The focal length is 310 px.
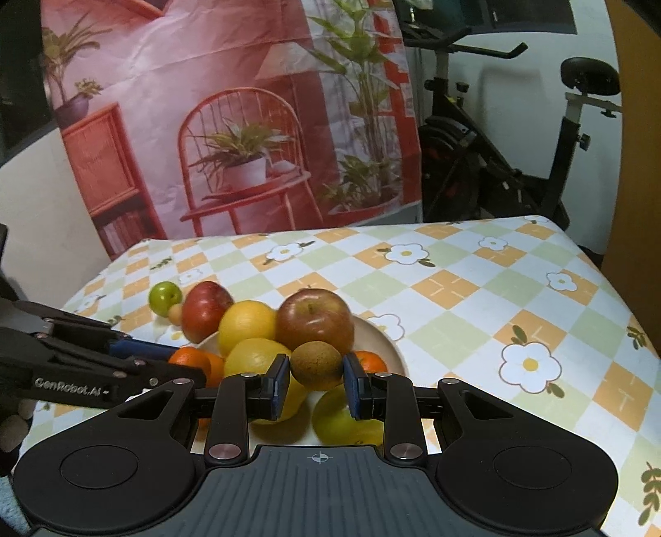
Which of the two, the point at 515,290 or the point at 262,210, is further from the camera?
the point at 262,210

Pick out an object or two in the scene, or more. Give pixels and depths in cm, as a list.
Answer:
- small brown fruit [316,364]: 13.2 cm
- plate [388,343]: 22.6 cm
- printed backdrop [231,124]: 82.5 cm

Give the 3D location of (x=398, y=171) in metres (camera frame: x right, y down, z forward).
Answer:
(0.329, -0.474, 1.146)

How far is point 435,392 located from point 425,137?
132.9 centimetres

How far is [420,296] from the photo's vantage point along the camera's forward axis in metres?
0.30

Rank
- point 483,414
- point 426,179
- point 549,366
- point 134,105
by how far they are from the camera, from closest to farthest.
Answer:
point 483,414
point 549,366
point 134,105
point 426,179

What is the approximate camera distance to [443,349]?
24.1cm

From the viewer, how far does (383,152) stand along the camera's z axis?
3.558 ft

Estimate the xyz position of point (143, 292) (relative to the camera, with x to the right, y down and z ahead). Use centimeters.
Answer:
(-28.0, 0.5, 44.6)

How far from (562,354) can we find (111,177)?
1.05 metres

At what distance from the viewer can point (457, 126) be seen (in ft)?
3.27

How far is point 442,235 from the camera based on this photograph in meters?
0.41

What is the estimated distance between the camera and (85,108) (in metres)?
0.59

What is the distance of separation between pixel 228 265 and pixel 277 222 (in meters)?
0.61

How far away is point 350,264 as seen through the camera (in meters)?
0.39

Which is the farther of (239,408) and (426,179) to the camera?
(426,179)

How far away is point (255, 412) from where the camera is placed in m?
0.09

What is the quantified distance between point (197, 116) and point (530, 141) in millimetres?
1254
